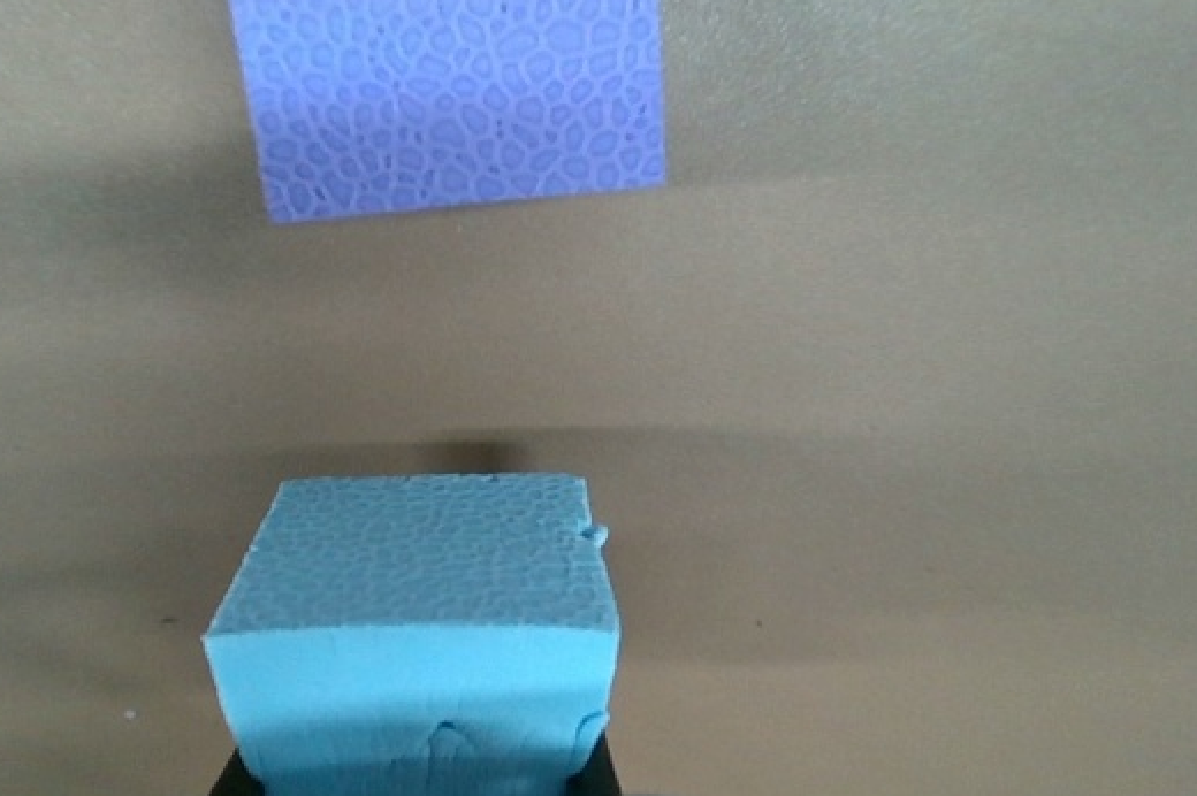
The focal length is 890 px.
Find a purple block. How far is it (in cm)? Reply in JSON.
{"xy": [433, 42], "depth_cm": 13.2}
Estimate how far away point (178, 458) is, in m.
0.215
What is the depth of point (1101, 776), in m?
0.235
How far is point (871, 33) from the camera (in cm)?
17.3
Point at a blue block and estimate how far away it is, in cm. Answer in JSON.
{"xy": [410, 571], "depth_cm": 14.1}
